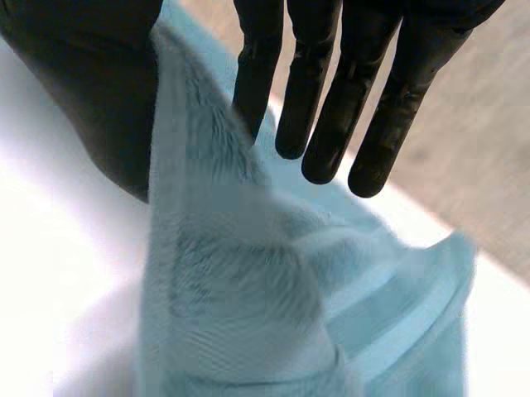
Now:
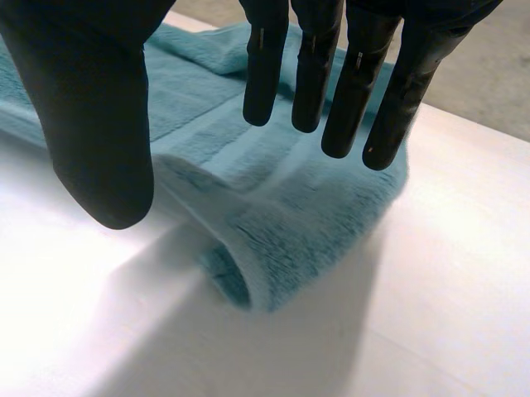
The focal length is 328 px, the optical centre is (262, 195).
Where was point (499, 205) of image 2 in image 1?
[495, 372]
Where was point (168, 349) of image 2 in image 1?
out of view
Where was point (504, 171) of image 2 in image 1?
[508, 328]
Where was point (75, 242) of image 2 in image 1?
[31, 315]
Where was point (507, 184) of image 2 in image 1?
[508, 345]
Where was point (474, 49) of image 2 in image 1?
[502, 186]
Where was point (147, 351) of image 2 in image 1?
out of view
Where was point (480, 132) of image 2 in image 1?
[491, 271]
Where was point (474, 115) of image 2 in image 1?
[489, 250]
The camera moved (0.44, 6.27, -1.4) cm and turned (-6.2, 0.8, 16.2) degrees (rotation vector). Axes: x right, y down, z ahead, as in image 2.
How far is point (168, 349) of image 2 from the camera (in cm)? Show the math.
Same point in image 1: out of view, so can't triangulate
Depth by eye ≈ 20.3 cm
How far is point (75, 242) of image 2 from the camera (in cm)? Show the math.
Same point in image 1: (31, 315)
Lens distortion: small
Without the rotation = (31, 315) rotated by (6.2, -0.8, -16.2) degrees = (71, 335)
Parallax in y = 335 − 242 = 93 px
Pixels from centre = 335 − 195 = 140 px
Depth = (focal length × move down − pixels from centre × move ahead) / parallax = (328 × 6.27 − 140 × (-1.4)) / 93 = (2056.56 − (-196)) / 93 = 2252.56 / 93 = 24.2 cm
